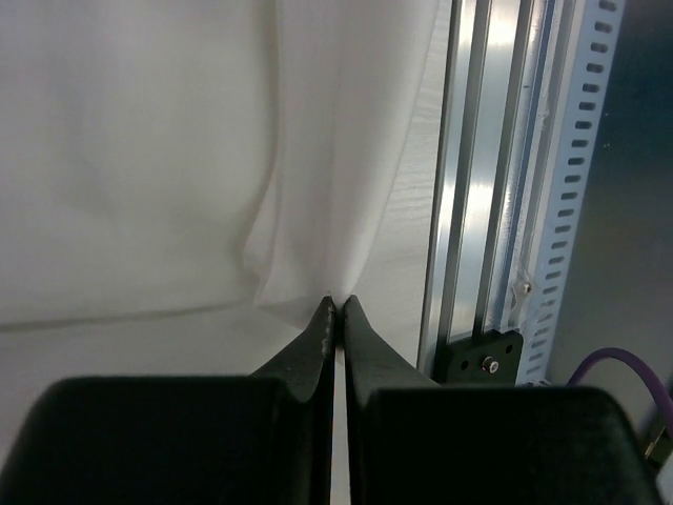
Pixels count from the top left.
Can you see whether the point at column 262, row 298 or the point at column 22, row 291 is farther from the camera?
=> point at column 262, row 298
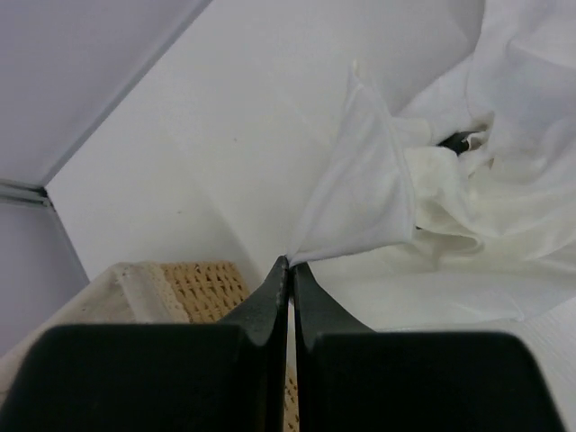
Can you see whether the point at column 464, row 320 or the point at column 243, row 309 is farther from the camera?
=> point at column 464, row 320
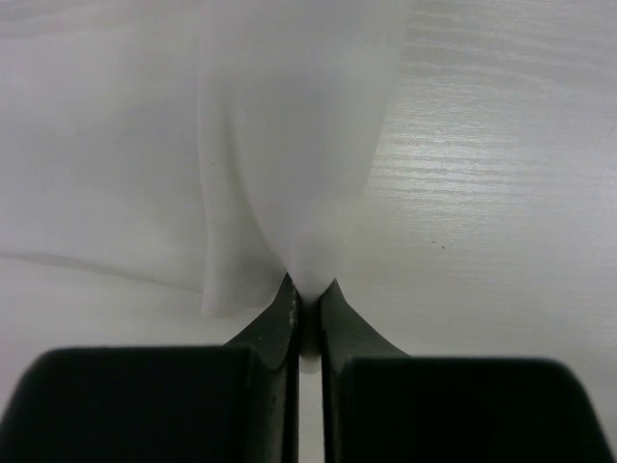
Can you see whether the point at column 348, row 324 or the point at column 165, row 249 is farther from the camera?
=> point at column 165, row 249
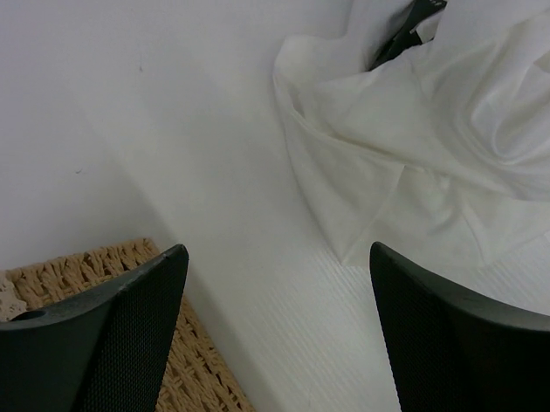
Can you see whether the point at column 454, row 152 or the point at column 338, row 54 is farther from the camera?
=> point at column 338, row 54
